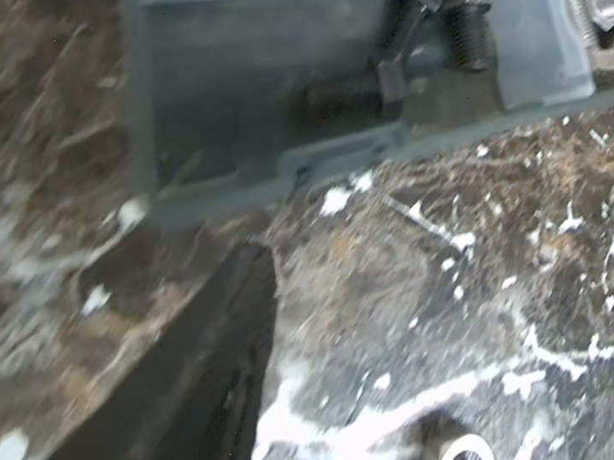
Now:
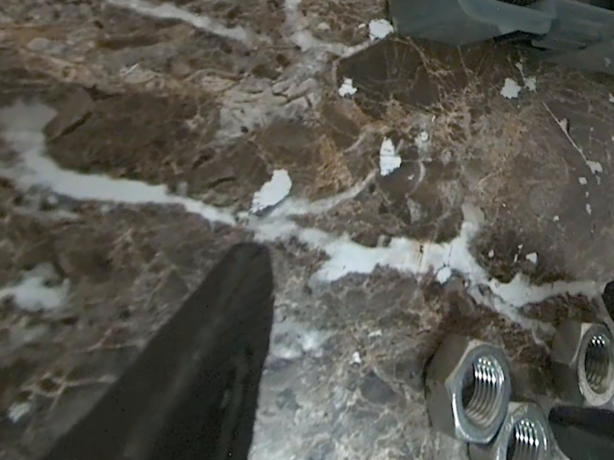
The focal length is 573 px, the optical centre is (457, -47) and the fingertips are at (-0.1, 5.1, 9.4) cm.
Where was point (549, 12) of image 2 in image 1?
[283, 171]
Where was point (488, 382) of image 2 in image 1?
out of view
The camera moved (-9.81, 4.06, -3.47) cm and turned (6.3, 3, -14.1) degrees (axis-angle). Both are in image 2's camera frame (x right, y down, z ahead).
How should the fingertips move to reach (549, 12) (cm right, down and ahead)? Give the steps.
Same point in image 1: (283, 171)
Lens distortion: small
With the camera's turn undone = (283, 171) rotated by (-6.3, -3, 14.1) degrees = (182, 194)
Parallax in x = 182 - 549 = -367 px
Pixels from centre = 182 - 457 = -275 px
Depth = (focal length * move right - pixels from centre * move ahead) / parallax = (573 * (-9.81) - (-275) * (-3.47)) / (-367) = (-5621.13 - 954.25) / (-367) = -6575.38 / (-367) = 17.9 cm
Right of the camera = (x - centre x) * depth / focal length = (549 - 457) * 17.9 / 573 = 2.9 cm
Down from the camera = (y - centre y) * depth / focal length = (12 - (-47)) * 17.9 / 573 = 1.8 cm
Offset = (right, down, depth) - fingertips = (2.9, 1.8, 17.9) - (-0.1, 5.1, 9.4) = (3.0, -3.3, 8.5) cm
Between the fingers? no
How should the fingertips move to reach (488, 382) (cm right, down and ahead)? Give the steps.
Same point in image 1: out of view, so can't triangulate
Estimated depth: about 17.4 cm
Right of the camera: about 0.9 cm
Down from the camera: about 12.2 cm
Offset = (right, down, depth) - fingertips = (0.9, 12.2, 17.4) - (-0.1, 5.1, 9.4) = (1.0, 7.1, 8.0) cm
Between the fingers? no
